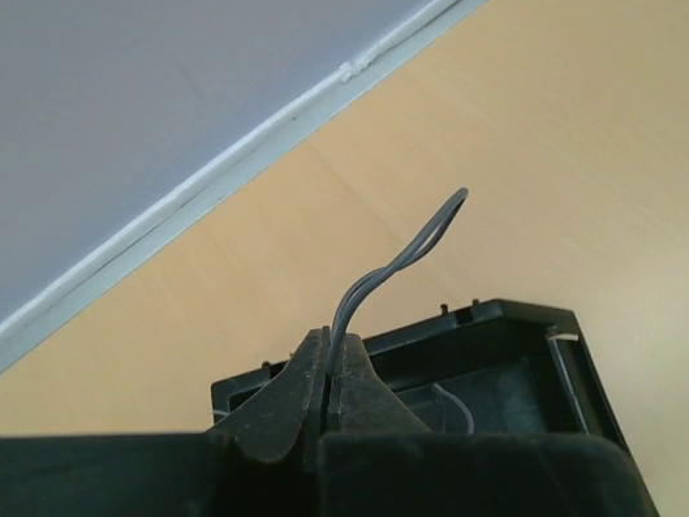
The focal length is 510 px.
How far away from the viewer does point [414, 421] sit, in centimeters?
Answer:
8.1 centimeters.
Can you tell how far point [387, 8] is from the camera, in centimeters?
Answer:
40.7 centimeters.
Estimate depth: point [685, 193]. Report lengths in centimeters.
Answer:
29.7 centimeters.
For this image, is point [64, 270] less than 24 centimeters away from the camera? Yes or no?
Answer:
No.
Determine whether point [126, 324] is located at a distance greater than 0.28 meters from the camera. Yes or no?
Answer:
Yes.
